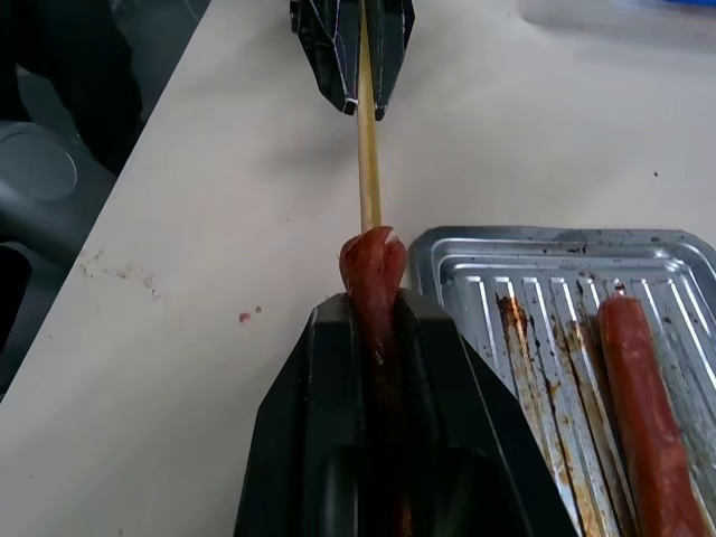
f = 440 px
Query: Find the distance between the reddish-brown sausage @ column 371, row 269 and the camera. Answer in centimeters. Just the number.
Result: 8.8
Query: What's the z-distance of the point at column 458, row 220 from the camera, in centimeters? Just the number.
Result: 19.7
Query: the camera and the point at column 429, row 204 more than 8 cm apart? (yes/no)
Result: Yes
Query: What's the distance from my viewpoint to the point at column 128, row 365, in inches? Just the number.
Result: 6.0
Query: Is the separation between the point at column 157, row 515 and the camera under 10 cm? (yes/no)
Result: No
